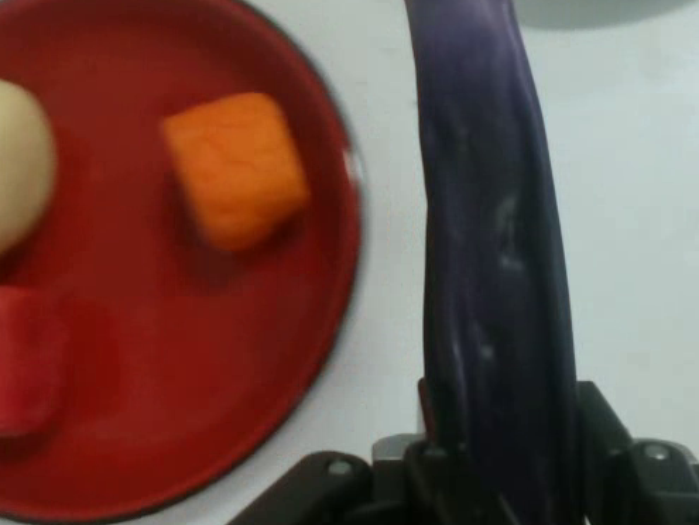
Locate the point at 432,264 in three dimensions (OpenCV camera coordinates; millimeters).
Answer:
(17, 0, 174)

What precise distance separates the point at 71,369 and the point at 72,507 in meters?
0.07

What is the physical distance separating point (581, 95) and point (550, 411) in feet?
0.83

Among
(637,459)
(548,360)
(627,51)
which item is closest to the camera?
(637,459)

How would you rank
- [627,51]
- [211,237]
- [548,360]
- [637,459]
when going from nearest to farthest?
[637,459] < [548,360] < [211,237] < [627,51]

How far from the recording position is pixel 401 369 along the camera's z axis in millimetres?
378

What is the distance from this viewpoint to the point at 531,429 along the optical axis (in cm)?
16.5

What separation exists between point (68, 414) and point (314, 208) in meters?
0.15

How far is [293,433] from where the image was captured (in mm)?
381

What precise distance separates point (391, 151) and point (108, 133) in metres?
0.14

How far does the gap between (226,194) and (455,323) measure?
193 millimetres

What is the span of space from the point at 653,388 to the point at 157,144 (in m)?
0.25

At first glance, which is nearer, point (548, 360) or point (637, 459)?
point (637, 459)

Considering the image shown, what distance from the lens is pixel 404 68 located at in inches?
15.77

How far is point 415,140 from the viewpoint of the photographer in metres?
0.39

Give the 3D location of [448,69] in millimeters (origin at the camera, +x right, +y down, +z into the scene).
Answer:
(20, -38, 170)

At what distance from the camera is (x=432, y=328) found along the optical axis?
17.4 centimetres

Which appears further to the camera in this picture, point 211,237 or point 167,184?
point 167,184

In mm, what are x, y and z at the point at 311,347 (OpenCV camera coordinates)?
(-16, 36, 362)

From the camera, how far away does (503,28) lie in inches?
6.63

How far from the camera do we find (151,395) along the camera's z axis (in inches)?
15.40

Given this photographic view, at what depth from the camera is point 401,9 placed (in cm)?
40.5

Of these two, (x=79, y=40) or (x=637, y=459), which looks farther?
(x=79, y=40)
